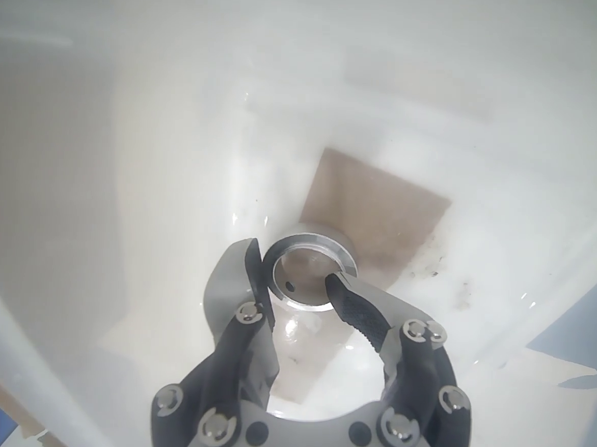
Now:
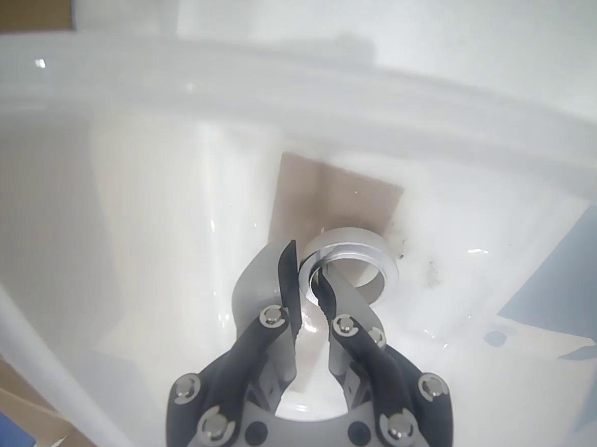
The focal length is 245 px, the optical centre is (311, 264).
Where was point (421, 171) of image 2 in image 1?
[471, 184]
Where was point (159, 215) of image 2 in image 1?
[176, 205]
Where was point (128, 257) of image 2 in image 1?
[137, 247]
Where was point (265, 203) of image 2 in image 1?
[295, 203]
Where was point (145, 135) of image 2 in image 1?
[173, 116]
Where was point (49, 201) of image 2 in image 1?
[58, 180]
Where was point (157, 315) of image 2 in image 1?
[160, 310]
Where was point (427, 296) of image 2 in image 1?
[455, 318]
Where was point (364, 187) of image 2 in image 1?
[407, 195]
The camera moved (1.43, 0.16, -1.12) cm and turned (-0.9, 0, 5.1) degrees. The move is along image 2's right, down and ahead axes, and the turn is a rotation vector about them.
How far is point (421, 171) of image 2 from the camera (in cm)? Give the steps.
Same point in image 1: (471, 184)
Lens distortion: small
Without the rotation = (471, 184) rotated by (0.9, 0, -5.1) degrees = (464, 166)
Parallax in x = 464 - 421 = 43 px
Pixels from centre = 464 - 311 = 153 px
Depth = (focal length * move right - pixels from centre * move ahead) / parallax = (245 * 1.43 - 153 * (-1.12)) / 43 = (350.35 - (-171.36)) / 43 = 521.71 / 43 = 12.1 cm
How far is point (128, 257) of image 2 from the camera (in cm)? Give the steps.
Same point in image 1: (137, 247)
Lens distortion: small
Without the rotation = (137, 247) rotated by (0.9, 0, -5.1) degrees = (136, 259)
Parallax in x = 136 - 128 = 8 px, too small to triangulate
Depth by eye ≈ 16.9 cm
